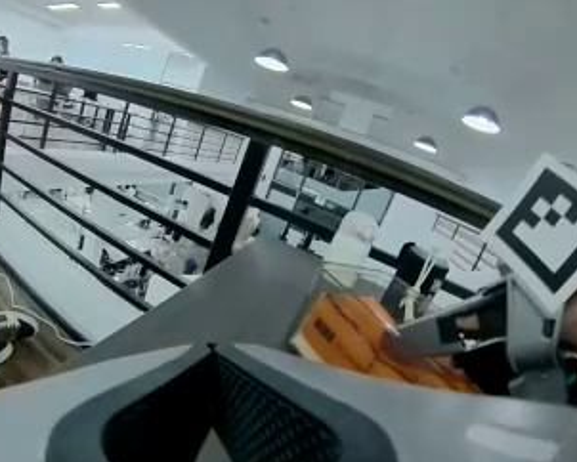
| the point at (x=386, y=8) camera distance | 311.3cm. |
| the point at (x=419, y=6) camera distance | 290.1cm. |
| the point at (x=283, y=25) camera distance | 392.1cm. |
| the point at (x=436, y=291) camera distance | 49.8cm. |
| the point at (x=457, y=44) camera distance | 327.3cm. |
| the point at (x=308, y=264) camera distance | 58.6cm. |
